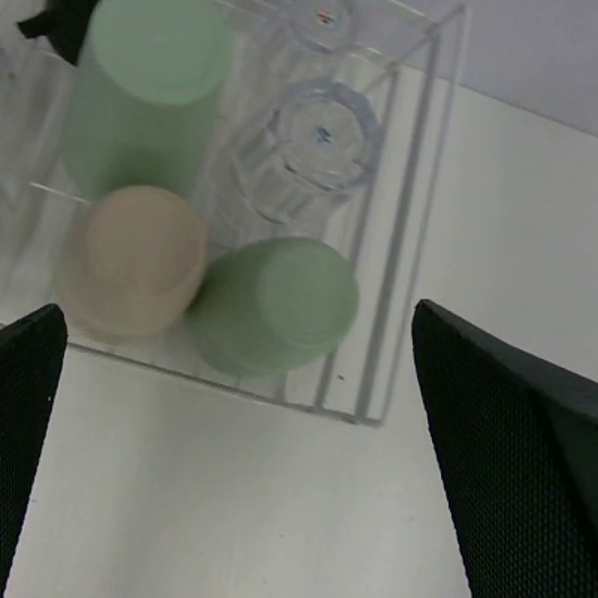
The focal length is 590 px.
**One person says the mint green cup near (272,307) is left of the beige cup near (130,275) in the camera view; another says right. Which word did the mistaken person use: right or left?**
left

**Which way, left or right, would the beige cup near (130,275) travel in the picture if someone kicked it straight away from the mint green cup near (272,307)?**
left

